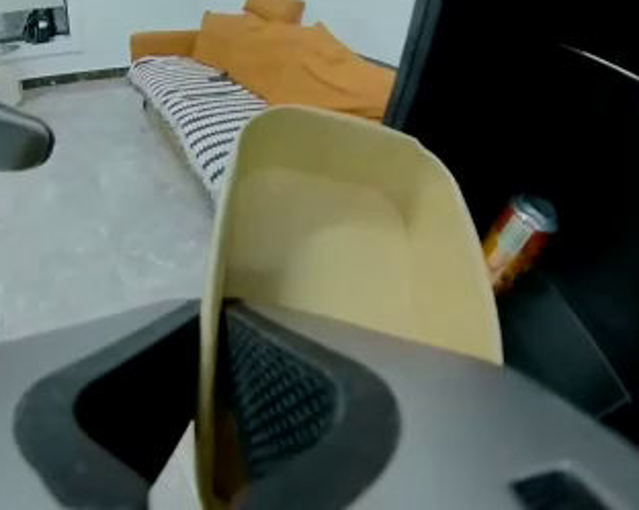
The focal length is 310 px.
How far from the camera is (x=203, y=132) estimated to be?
931mm

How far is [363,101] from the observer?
2.856ft

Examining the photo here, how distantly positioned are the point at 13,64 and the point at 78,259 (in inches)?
76.09

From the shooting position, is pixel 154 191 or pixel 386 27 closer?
pixel 386 27

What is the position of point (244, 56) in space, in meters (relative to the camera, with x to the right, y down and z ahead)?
(-0.303, -0.909, 1.211)

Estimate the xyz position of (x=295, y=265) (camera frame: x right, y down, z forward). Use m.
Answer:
(-0.011, 0.005, 0.153)

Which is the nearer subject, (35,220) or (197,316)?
(197,316)

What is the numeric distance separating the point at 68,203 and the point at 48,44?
175.1cm

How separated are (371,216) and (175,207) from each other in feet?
3.855

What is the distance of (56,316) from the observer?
737 millimetres

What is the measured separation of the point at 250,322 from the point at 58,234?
1222 millimetres

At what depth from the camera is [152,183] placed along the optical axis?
4.017ft

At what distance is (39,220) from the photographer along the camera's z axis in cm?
89.8

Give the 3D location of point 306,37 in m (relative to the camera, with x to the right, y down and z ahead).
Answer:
(-0.002, -0.780, 0.972)

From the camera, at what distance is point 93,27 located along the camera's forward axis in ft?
4.998

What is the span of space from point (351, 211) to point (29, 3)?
9.778ft

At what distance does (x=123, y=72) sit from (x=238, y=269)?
281.4cm

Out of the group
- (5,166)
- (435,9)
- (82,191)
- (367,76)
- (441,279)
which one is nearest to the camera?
(5,166)

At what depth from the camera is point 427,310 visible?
17.6 centimetres

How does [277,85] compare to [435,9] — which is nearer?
[435,9]

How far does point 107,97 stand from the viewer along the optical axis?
166.5cm

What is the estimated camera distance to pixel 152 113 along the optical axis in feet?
5.387

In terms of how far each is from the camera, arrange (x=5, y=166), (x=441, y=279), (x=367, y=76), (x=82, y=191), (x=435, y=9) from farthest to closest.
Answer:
(x=82, y=191) → (x=367, y=76) → (x=435, y=9) → (x=441, y=279) → (x=5, y=166)
